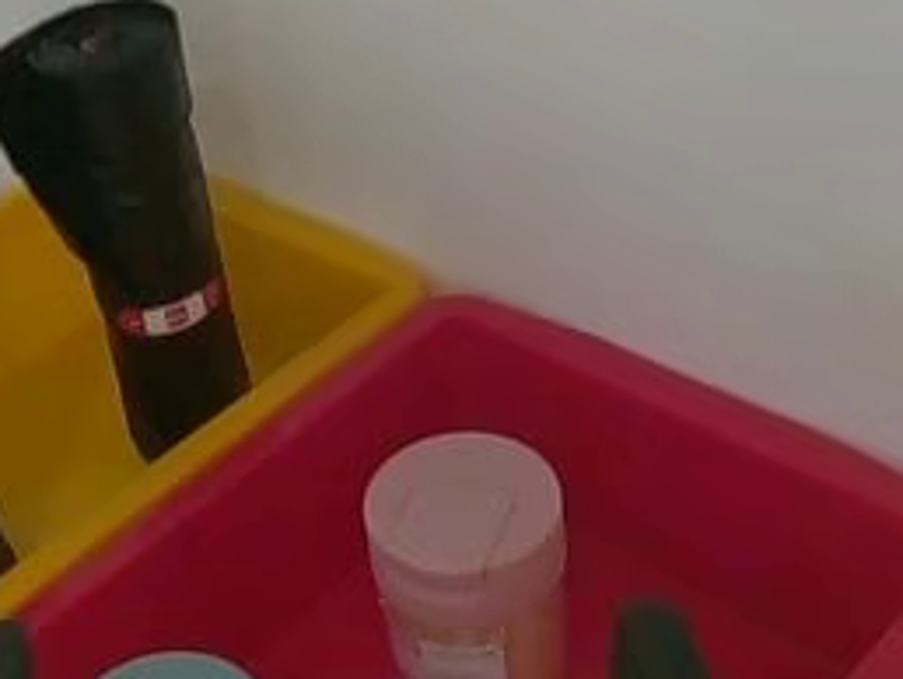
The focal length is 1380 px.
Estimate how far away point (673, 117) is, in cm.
34.7
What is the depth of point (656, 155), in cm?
35.7
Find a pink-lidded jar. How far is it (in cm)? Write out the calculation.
Location: (467, 505)
Endpoints: (383, 595), (561, 595)
Span in the image = 561 - 383 = 178 px
Physical span ~ 4.4 cm
Depth = focal length * physical span / span in the image = 1380 * 4.4 / 178 = 34.1 cm
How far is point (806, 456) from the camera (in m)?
0.35
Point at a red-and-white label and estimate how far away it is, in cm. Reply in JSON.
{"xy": [141, 320], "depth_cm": 43.4}
